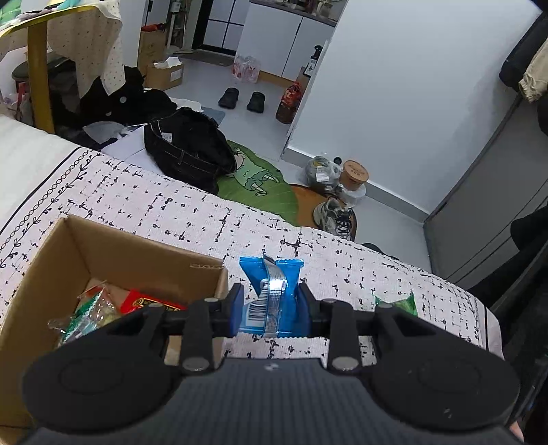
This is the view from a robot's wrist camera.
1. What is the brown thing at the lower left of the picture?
An open cardboard box
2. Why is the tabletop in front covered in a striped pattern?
It isn't striped; the surface is white with dark speckles.
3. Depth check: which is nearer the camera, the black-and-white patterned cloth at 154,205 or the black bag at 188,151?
The black-and-white patterned cloth.
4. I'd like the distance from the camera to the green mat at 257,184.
1121 mm.
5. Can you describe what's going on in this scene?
A black gripper is holding a small packet above a speckled surface, next to an open cardboard box with a few packets inside. Behind it is a lived-in room with a grey floor, where shoes, a bag and a green mat lie around. White walls and a doorway with more belongings can be seen further back.
